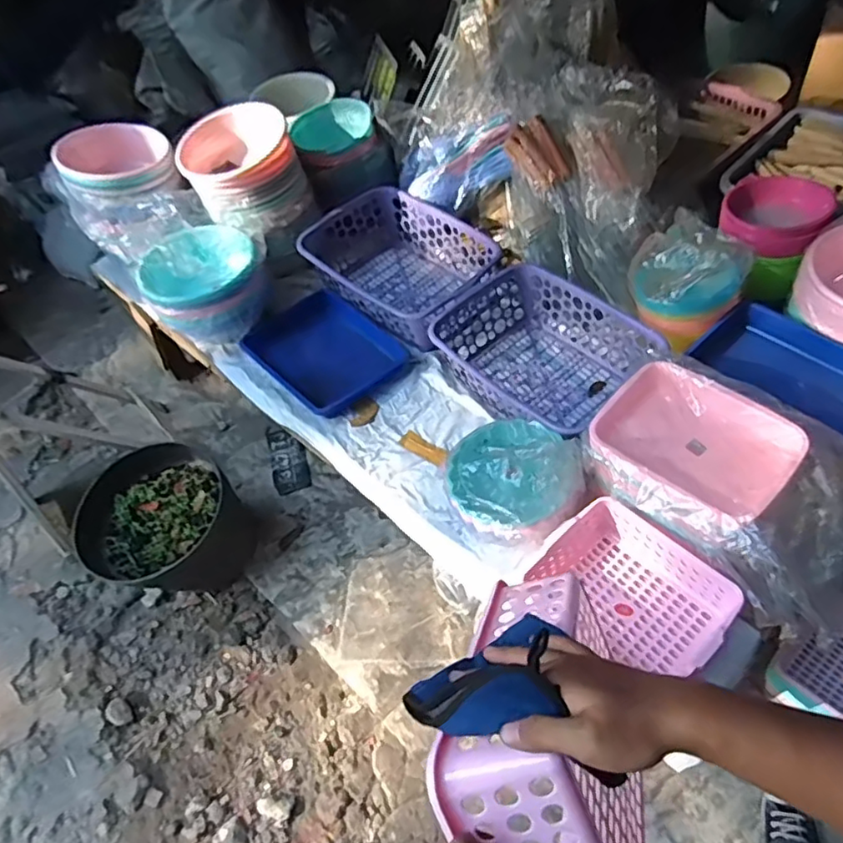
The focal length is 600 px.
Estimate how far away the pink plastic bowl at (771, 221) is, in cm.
126.1
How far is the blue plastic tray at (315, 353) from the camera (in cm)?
138.4
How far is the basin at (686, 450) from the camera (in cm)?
98.1
